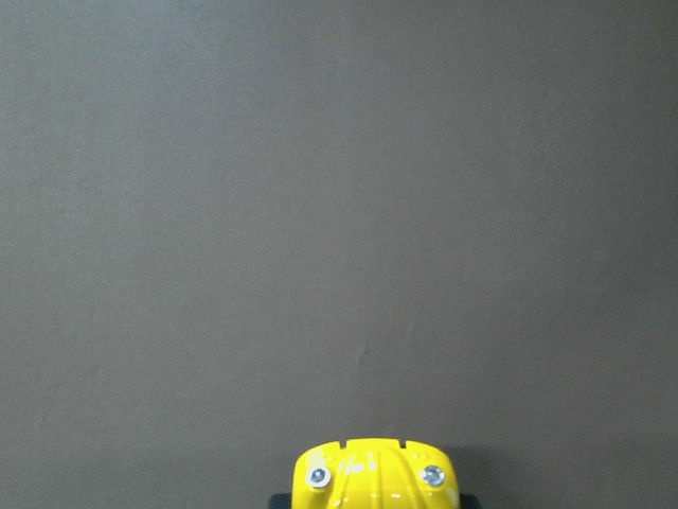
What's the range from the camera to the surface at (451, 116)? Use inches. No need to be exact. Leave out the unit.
8
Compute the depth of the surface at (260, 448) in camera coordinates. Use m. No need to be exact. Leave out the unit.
0.19
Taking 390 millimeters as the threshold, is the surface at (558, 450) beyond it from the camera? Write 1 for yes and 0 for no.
0
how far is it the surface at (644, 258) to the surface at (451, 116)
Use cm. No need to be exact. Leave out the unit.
9
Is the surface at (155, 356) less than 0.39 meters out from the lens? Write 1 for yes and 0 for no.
1
